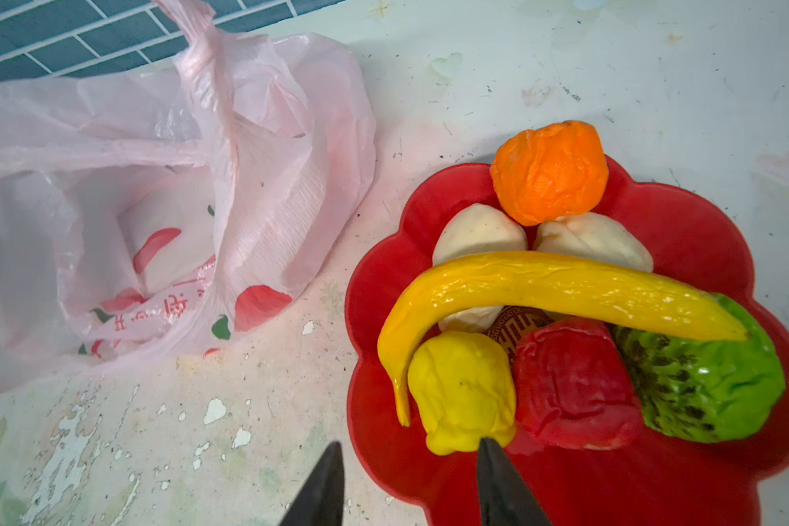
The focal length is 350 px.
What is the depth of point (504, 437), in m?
0.194
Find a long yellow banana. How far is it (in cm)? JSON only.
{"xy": [550, 281], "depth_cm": 17.6}
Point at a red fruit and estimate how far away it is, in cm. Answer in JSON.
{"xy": [578, 400], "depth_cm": 18.2}
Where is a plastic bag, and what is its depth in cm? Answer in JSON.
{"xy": [50, 159], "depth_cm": 24.9}
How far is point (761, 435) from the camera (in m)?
0.176
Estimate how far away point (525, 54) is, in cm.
35.7
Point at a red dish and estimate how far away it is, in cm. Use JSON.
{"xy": [667, 494], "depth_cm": 18.5}
